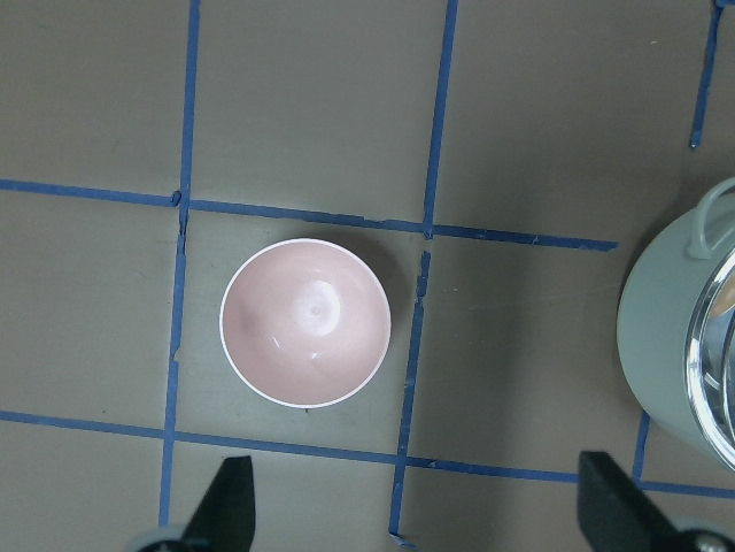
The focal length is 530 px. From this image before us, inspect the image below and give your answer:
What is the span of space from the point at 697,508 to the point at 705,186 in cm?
32.3

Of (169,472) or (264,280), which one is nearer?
(264,280)

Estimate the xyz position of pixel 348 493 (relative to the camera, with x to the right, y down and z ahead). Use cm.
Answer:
(-2.3, 22.2, 54.8)

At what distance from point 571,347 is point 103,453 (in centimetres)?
48.7

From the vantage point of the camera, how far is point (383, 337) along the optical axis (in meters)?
0.47

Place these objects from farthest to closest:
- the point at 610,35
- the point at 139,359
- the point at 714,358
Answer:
the point at 139,359 → the point at 610,35 → the point at 714,358

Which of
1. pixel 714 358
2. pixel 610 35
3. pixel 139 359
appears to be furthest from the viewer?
pixel 139 359

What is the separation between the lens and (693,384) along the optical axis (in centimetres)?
39.3

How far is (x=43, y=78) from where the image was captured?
20.02 inches

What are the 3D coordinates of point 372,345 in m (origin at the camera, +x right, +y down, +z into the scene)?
(0.002, 0.062, 0.489)

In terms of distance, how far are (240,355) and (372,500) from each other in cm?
21.1

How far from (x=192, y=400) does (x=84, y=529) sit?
0.19m

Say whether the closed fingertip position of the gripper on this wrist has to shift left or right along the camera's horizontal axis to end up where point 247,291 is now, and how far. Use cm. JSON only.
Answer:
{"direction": "left", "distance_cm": 12.5}

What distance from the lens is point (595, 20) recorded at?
48.9 cm

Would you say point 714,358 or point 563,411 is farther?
point 563,411

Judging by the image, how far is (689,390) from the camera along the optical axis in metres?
0.39

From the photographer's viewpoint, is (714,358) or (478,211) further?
(478,211)

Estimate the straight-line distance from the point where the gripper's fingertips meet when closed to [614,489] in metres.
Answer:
0.06

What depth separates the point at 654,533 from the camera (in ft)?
0.36

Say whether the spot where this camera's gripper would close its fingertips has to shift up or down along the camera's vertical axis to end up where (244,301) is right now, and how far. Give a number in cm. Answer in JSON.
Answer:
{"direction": "up", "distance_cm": 3.6}

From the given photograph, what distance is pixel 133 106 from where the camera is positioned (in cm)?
50.9

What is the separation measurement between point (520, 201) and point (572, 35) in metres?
0.16

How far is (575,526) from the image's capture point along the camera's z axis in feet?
1.79

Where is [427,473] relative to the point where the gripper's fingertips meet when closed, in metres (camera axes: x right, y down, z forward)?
(0.046, 0.141, 0.383)

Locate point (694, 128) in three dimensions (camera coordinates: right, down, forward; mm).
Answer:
(303, -140, 497)

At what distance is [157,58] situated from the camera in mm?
503

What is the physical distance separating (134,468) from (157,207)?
27.0cm
